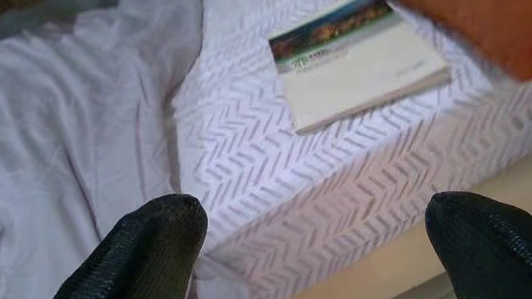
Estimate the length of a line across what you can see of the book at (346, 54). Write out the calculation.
Physical span ≈ 19.5 cm
Opposite edges: (281, 78), (414, 31)
Span in pixels = √((414 − 281)² + (78 − 31)²) = 141 px
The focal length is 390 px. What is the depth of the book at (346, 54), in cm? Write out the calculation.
Depth = focal length × physical span ÷ span in pixels = 390 × 19.5 ÷ 141 = 53.9 cm
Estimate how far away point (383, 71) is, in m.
0.505
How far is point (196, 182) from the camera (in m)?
0.497
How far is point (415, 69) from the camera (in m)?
0.485
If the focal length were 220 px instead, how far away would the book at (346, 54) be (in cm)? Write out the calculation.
Depth = focal length × physical span ÷ span in pixels = 220 × 19.5 ÷ 141 = 30.4 cm
